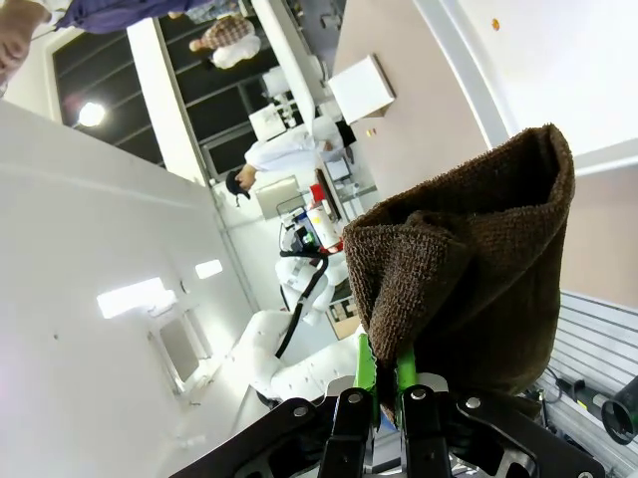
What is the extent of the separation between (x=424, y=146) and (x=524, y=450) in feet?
2.043

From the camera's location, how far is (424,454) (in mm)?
72

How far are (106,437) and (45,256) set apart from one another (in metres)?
1.114

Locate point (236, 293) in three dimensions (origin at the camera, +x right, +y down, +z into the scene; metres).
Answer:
(-1.171, 0.661, 5.419)

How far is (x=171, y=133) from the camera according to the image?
5.295m

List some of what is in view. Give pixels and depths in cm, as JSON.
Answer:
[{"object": "dark brown terry cloth", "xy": [469, 259], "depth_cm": 10.5}]

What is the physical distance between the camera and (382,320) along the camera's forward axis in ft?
0.393

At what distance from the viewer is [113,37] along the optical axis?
483.5 cm

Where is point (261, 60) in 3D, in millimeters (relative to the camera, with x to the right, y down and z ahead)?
(-847, -3079, 5332)

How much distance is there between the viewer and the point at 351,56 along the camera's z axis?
2.590 feet

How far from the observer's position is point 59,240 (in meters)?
1.934

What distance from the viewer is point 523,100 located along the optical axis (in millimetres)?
307

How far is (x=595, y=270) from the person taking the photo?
28.9 cm

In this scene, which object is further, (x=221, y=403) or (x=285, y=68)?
(x=221, y=403)

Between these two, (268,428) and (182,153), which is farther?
(182,153)

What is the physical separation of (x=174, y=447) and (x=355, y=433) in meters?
2.721

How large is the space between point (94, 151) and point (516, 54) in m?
3.283

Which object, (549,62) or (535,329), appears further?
(549,62)
